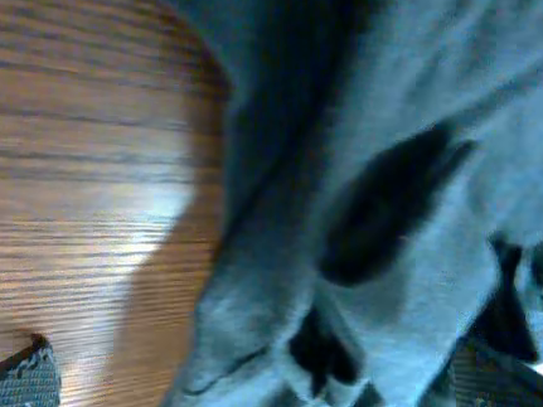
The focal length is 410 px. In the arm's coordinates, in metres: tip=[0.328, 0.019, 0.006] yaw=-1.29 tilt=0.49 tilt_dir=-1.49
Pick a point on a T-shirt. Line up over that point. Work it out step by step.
T-shirt: at (440, 151)
Where the gripper would land: (232, 330)
Gap right in the image: about 0.047 m
Gap up in the image: about 0.044 m
Image right, in the arm's axes = (cos(yaw), sin(yaw)) = (cos(-1.29), sin(-1.29)) = (0.277, -0.961)
Image up, in the arm's axes = (-sin(yaw), cos(yaw)) = (0.961, 0.277)
Move = gap right * image right + gap up * image up = 0.047 * (0.277, -0.961) + 0.044 * (0.961, 0.277) = (0.055, -0.033) m
Goal = tip + move = (0.328, 0.019) + (0.055, -0.033) = (0.383, -0.014) m
Length of the move = sqrt(0.055^2 + (-0.033)^2) = 0.064 m
Lined up already (within 0.02 m)? 0.064 >= 0.02, so no
